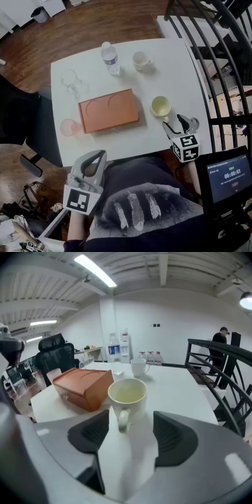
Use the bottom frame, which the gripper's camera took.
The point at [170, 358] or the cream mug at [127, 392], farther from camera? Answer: point at [170, 358]
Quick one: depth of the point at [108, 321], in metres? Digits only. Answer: 2.19
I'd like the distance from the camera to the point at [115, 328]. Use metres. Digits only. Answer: 2.28
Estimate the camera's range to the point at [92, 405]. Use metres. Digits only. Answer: 0.20
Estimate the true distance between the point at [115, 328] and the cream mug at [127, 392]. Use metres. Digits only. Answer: 2.75
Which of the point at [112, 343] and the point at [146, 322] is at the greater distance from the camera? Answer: point at [146, 322]
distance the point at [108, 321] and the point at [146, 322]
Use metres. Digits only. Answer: 1.30
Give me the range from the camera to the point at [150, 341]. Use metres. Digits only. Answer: 2.27
